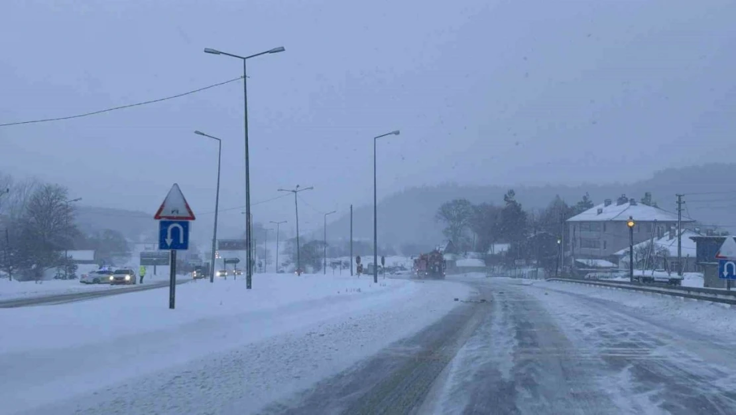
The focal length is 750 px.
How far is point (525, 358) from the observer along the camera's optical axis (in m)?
13.6

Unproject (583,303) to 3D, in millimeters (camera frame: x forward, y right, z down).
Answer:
(34250, 9878, 4400)

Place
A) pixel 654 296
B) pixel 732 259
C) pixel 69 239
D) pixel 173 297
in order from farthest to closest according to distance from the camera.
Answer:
pixel 69 239
pixel 654 296
pixel 732 259
pixel 173 297

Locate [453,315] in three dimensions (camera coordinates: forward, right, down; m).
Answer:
(25.44, 2.92, 3.65)

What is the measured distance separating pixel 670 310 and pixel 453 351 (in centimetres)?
1807

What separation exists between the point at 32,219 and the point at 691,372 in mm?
68691

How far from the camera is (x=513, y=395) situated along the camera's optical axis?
9883 mm

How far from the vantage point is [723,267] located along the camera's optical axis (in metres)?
28.7

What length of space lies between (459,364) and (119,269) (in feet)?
173

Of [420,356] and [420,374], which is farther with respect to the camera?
[420,356]

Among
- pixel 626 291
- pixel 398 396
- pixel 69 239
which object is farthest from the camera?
pixel 69 239

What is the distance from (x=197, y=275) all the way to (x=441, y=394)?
212ft

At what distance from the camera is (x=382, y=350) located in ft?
49.2

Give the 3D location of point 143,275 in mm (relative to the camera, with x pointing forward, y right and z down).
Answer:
(62062, -18613, 5609)

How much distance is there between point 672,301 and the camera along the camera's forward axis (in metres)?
32.0

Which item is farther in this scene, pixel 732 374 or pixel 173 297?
pixel 173 297

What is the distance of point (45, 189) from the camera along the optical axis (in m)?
71.5

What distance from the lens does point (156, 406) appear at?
9102mm

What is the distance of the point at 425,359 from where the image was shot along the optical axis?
44.5ft

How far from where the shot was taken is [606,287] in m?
50.9

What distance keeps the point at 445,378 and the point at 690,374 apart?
12.8ft

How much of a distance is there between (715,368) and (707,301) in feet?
57.3

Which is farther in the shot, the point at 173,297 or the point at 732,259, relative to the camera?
the point at 732,259
